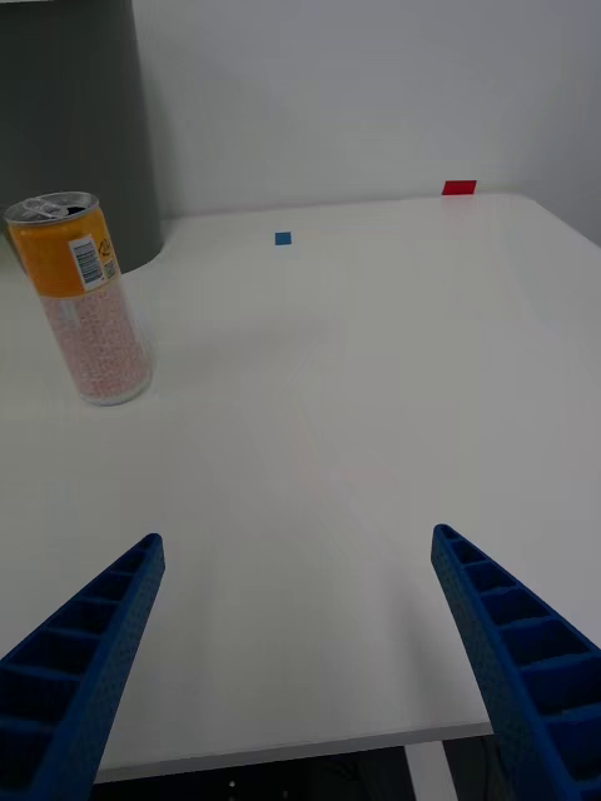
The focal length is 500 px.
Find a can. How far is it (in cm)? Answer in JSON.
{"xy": [68, 252], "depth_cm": 27.5}
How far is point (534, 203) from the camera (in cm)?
63.3
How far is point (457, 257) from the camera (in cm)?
51.3
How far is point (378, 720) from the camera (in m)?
0.19
